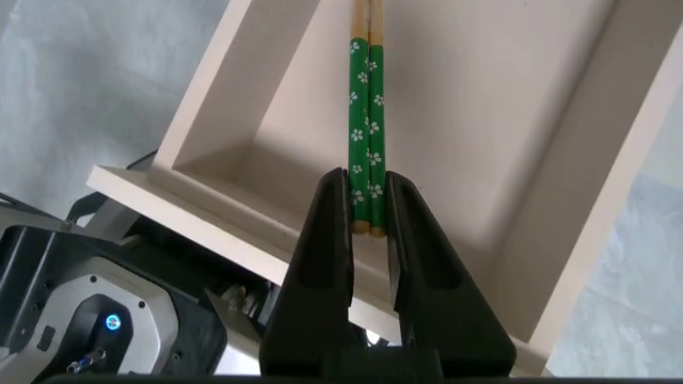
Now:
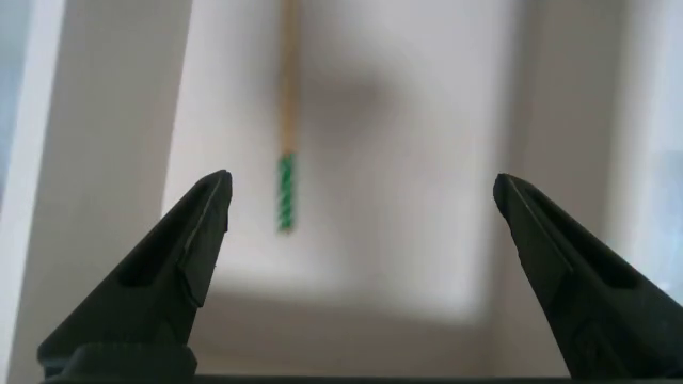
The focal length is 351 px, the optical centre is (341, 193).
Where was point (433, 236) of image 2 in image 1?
[477, 170]
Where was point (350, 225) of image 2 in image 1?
[415, 143]
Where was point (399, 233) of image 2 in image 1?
[451, 159]
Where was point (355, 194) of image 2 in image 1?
[427, 121]
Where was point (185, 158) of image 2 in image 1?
[307, 56]
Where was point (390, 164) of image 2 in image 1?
[461, 106]
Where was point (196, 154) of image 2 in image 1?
[317, 55]
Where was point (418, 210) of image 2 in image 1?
[472, 147]
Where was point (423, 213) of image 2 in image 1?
[474, 150]
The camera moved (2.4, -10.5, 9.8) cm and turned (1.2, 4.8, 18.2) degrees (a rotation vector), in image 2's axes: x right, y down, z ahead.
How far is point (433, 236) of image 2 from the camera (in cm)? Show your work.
Same point in image 1: (477, 170)
Lens distortion: small
Without the rotation = (477, 170) rotated by (-1.2, -4.8, -18.2) degrees = (432, 142)
Parallax in y = 142 - 236 = -94 px
Pixels from centre = 142 - 193 = -51 px
Depth = (focal length * move down - pixels from centre * move ahead) / parallax = (351 * (-10.5) - (-51) * 9.8) / (-94) = (-3685.5 - (-499.8)) / (-94) = -3185.7 / (-94) = 33.9 cm
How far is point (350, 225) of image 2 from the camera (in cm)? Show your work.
Same point in image 1: (415, 143)
Lens distortion: small
Without the rotation = (415, 143) rotated by (-1.2, -4.8, -18.2) degrees = (367, 135)
Parallax in y = 135 - 225 = -90 px
Pixels from centre = 135 - 193 = -58 px
Depth = (focal length * move down - pixels from centre * move ahead) / parallax = (351 * (-10.5) - (-58) * 9.8) / (-90) = (-3685.5 - (-568.4)) / (-90) = -3117.1 / (-90) = 34.6 cm
